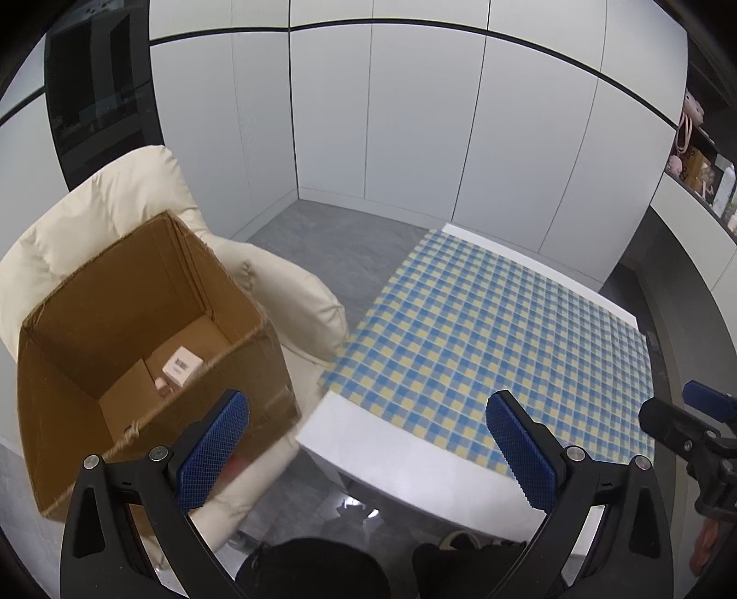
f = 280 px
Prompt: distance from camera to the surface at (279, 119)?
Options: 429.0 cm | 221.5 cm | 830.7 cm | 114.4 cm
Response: 114.4 cm

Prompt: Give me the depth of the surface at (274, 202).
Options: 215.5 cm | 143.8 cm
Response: 143.8 cm

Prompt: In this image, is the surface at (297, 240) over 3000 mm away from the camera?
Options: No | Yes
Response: No

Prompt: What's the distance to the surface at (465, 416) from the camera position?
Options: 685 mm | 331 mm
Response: 331 mm

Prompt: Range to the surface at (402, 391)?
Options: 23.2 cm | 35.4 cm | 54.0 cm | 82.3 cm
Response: 35.4 cm

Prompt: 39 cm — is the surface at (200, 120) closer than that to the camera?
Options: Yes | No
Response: No

